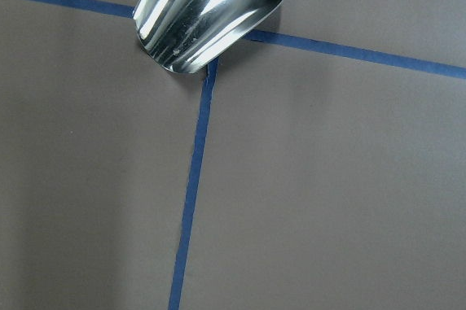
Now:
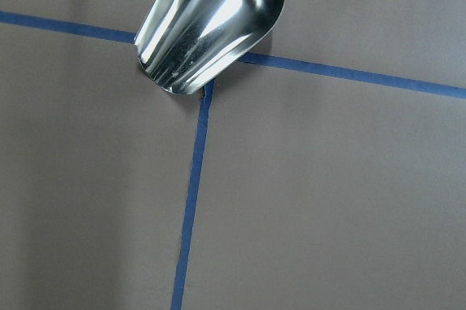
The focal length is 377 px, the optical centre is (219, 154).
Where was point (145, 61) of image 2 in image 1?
[144, 37]
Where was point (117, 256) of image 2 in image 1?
[114, 244]
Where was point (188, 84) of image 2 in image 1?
[190, 62]
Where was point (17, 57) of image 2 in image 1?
[8, 31]
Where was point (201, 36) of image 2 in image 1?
[205, 11]
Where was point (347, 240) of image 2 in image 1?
[355, 230]
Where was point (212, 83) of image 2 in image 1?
[215, 62]
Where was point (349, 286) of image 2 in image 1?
[355, 278]
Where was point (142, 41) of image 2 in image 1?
[142, 15]
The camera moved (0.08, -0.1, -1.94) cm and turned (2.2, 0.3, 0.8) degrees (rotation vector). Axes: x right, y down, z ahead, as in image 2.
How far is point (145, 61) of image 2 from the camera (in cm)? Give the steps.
Match in image 1: (144, 37)
Lens distortion: small
Without the rotation = (144, 37) rotated by (-2.2, -0.3, -0.8) degrees = (141, 54)
Disparity in y = 54 - 61 = -7 px, too small to triangulate
Depth by eye ≈ 34.4 cm
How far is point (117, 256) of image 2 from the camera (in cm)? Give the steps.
Match in image 1: (114, 244)
Lens distortion: small
Without the rotation = (114, 244) rotated by (-2.2, -0.3, -0.8) degrees = (112, 261)
Disparity in x = 112 - 117 = -5 px, too small to triangulate
Depth by eye ≈ 35.9 cm
